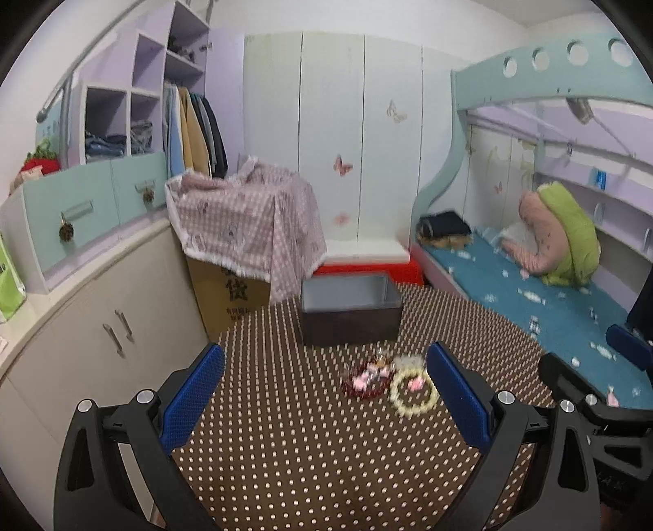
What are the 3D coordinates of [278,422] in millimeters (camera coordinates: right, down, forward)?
(-55, 167, 245)

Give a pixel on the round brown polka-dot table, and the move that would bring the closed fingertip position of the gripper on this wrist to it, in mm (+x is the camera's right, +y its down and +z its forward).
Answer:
(285, 449), offset (-43, 148, 84)

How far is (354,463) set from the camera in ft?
0.652

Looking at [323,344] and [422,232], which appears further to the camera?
[422,232]

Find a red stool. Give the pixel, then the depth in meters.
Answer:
[367, 265], 1.450 meters

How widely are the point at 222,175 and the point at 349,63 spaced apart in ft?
3.560

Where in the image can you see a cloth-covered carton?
(240, 233)

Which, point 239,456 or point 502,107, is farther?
point 502,107

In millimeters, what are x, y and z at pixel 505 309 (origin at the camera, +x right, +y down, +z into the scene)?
(759, 152, 881)

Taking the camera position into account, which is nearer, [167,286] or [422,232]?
[167,286]

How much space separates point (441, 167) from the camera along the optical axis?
151.7 cm

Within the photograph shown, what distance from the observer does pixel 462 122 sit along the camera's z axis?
1.332 metres

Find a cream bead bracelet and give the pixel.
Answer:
[411, 394]

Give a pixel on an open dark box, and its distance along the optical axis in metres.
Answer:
(351, 312), 0.335 metres

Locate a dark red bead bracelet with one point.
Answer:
(364, 382)

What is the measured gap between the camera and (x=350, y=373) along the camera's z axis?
314 mm

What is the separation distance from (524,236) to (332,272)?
127.0cm

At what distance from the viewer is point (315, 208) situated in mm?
1459

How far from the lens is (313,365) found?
12.90 inches

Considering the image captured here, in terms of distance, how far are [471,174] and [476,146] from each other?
0.722ft

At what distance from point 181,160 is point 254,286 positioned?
67.7cm

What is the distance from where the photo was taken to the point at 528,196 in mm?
1199

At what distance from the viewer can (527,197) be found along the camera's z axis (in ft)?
3.955
